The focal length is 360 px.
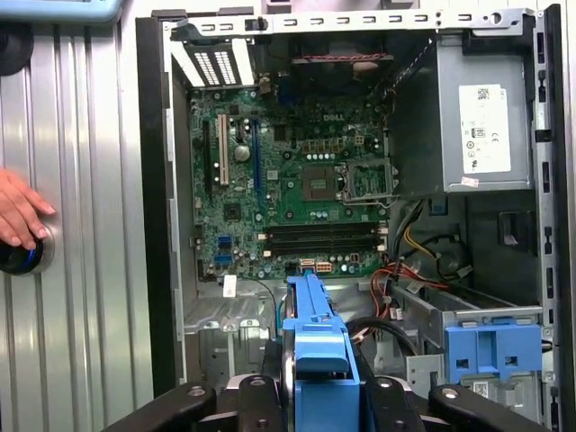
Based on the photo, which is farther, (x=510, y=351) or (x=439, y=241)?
(x=439, y=241)

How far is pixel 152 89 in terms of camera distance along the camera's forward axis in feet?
0.95

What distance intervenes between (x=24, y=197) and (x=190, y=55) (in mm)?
277

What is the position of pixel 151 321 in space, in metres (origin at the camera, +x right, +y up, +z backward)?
(-0.112, -0.083, -0.292)

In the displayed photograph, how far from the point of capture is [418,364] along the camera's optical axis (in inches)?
12.18

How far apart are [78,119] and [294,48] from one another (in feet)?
1.03

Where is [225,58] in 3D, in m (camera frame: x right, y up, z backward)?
(-0.064, 0.167, -0.365)

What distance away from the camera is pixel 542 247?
30.4 centimetres

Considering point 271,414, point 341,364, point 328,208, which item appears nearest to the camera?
point 271,414

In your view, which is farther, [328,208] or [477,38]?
[328,208]

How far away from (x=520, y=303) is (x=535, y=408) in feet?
0.30

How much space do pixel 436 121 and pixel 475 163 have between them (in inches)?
2.00

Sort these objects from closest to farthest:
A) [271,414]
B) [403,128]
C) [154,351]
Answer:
[271,414], [154,351], [403,128]

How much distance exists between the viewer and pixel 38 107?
0.46 m

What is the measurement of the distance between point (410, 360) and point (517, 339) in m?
0.09

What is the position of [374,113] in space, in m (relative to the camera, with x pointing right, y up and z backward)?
(0.110, 0.135, -0.448)

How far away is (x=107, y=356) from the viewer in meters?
0.47

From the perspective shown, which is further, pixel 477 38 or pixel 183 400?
pixel 477 38

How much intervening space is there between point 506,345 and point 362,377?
0.832 ft

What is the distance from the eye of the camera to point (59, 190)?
459 millimetres

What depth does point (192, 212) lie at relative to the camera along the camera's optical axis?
44.0cm

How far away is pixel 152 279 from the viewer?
11.49 inches

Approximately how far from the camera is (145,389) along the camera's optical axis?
1.531 ft
